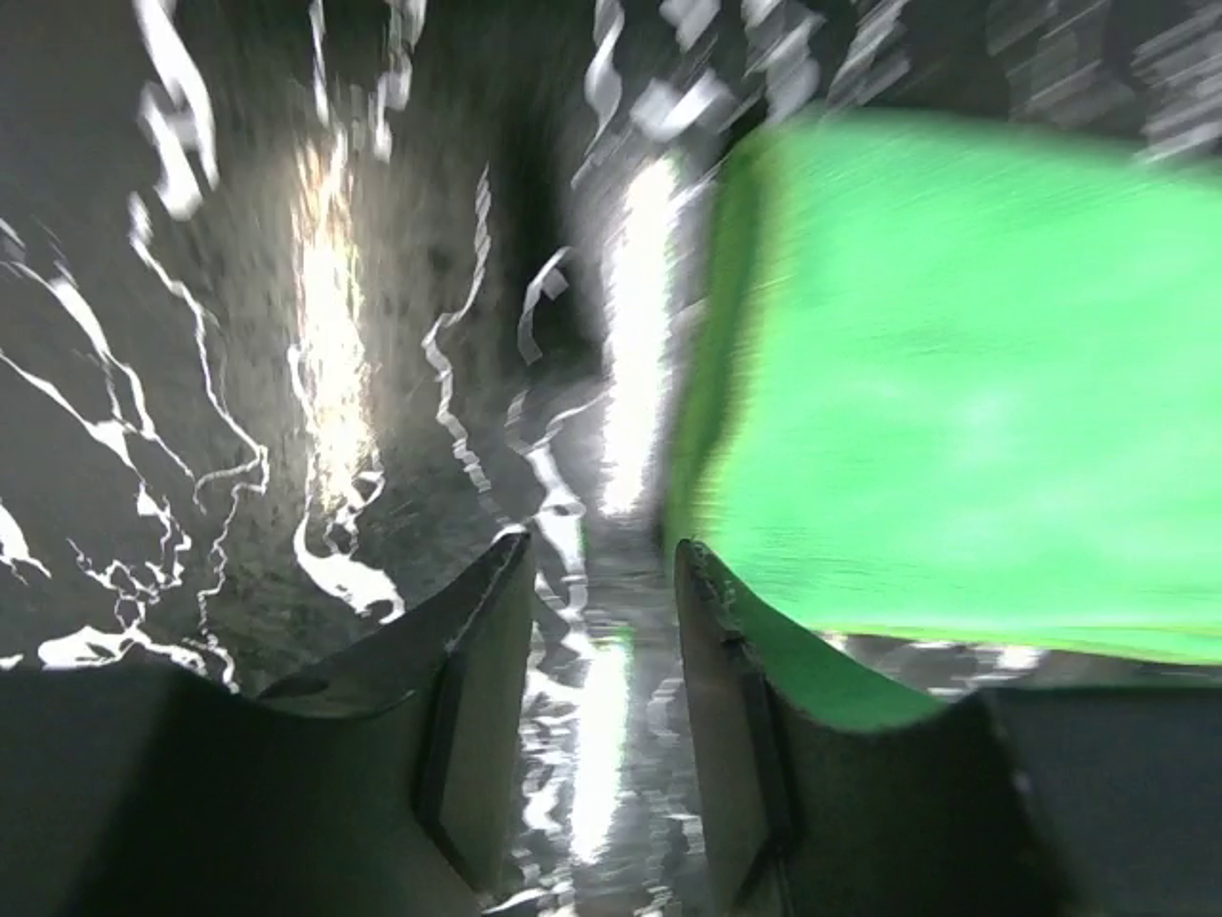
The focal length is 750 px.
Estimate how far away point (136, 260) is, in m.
0.17
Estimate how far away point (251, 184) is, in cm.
16.4
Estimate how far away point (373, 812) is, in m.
0.06
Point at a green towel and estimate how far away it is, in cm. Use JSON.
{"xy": [948, 434], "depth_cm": 20.7}
